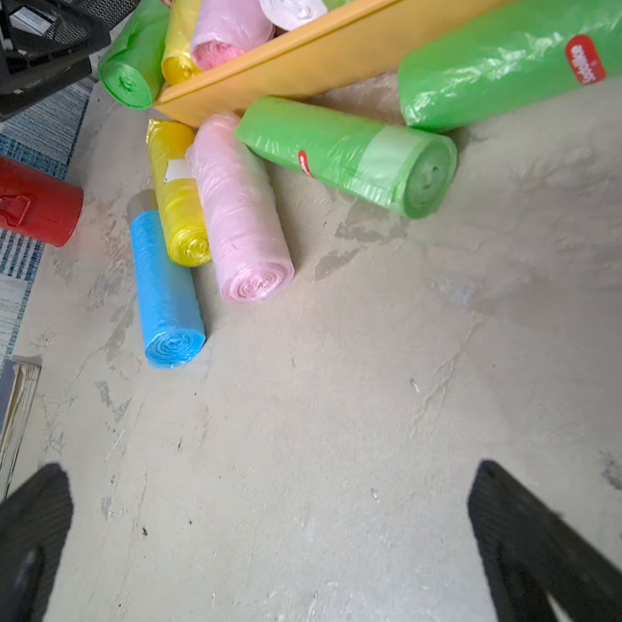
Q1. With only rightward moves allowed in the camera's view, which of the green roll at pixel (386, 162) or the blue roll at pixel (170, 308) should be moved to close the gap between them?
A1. The blue roll

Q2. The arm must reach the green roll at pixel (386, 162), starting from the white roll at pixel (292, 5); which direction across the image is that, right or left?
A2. Right

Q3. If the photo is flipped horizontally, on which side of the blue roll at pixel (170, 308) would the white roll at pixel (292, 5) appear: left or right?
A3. Left

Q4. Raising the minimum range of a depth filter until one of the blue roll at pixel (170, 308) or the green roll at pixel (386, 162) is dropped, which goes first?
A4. The green roll

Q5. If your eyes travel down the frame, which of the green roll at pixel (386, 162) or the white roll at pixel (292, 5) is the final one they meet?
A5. The green roll

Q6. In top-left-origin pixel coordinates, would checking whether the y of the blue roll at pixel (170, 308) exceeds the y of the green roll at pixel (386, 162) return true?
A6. Yes

